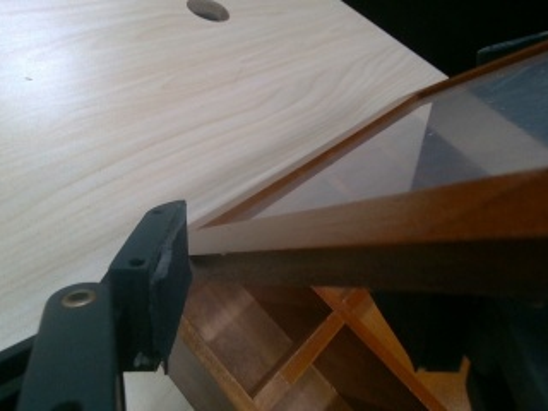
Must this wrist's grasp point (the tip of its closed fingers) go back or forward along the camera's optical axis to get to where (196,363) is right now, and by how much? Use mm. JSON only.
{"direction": "forward", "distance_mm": 25}

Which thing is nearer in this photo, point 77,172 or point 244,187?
point 77,172

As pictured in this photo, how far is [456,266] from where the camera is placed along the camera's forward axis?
55 millimetres

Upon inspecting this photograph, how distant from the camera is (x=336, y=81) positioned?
41.5cm

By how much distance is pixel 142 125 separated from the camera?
0.271 m

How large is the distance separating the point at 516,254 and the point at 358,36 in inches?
20.68

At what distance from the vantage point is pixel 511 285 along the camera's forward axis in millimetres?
52

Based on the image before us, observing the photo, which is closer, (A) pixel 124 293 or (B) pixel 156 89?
(A) pixel 124 293

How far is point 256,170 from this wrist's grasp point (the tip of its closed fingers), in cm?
17.7

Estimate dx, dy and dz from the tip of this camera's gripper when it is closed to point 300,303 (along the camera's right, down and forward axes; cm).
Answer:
(1.5, 4.7, 9.3)

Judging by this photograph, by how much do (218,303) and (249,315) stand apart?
0.019m

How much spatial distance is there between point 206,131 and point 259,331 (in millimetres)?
161

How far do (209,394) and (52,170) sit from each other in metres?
0.166

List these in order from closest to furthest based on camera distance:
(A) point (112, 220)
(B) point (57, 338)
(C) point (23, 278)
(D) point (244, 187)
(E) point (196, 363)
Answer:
(B) point (57, 338) < (E) point (196, 363) < (C) point (23, 278) < (A) point (112, 220) < (D) point (244, 187)

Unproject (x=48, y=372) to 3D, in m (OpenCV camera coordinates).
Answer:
(-0.033, 0.024, 0.051)

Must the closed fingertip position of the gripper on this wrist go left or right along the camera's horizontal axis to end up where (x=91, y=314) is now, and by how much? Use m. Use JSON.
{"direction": "left", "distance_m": 0.030}

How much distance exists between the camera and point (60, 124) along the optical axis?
244 mm

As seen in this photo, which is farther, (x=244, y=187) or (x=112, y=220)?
(x=244, y=187)

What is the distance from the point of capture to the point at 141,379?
6.77 inches

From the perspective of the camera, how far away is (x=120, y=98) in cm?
27.9

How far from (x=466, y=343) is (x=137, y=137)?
0.795 ft

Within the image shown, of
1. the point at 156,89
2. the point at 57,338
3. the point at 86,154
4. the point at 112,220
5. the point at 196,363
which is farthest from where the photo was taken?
the point at 156,89

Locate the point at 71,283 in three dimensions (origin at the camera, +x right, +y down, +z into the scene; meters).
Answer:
(-0.106, 0.041, 0.185)

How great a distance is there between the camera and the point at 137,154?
0.253 meters

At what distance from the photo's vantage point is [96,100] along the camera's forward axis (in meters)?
0.269

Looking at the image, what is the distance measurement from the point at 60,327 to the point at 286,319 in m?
0.165

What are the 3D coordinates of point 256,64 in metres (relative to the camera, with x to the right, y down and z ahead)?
(-0.019, -0.144, 0.378)
